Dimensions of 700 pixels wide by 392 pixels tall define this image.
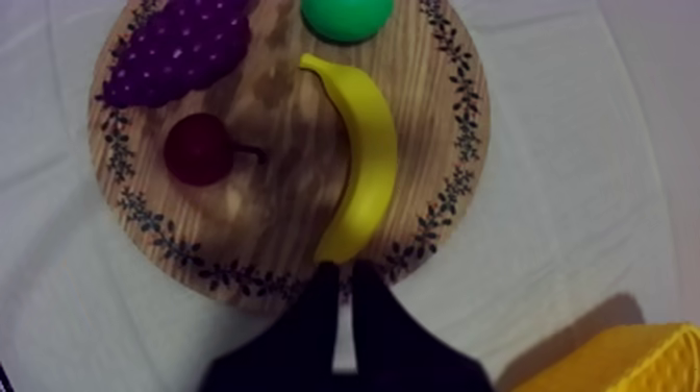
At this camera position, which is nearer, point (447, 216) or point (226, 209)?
point (226, 209)

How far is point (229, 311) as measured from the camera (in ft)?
0.870

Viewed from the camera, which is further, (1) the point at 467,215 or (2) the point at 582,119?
(2) the point at 582,119

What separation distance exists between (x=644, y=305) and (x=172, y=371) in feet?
1.528

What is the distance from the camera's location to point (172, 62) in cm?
22.4

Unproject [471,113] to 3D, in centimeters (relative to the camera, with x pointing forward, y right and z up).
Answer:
(30.2, 8.5, 6.5)

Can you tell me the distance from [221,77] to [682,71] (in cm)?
56.2

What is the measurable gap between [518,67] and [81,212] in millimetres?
375

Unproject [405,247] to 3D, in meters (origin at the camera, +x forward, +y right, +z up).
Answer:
(0.285, 0.031, -0.036)

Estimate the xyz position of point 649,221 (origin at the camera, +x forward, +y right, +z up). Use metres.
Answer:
(0.365, 0.318, -0.027)

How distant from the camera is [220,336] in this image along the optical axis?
262mm

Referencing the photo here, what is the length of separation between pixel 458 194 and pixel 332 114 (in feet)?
0.359

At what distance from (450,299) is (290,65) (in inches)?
8.48

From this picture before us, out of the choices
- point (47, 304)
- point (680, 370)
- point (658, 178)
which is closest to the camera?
point (47, 304)

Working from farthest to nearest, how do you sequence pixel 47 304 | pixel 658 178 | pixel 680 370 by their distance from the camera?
pixel 658 178, pixel 680 370, pixel 47 304

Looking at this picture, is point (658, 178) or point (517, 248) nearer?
point (517, 248)

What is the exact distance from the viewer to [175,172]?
0.231m

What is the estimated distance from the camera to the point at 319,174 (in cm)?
28.2

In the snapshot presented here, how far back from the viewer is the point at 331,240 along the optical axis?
258mm

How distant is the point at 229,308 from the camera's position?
10.44 inches

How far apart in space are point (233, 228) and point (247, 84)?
0.338ft

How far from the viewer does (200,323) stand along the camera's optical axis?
259mm

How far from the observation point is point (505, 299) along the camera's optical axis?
31.6 cm
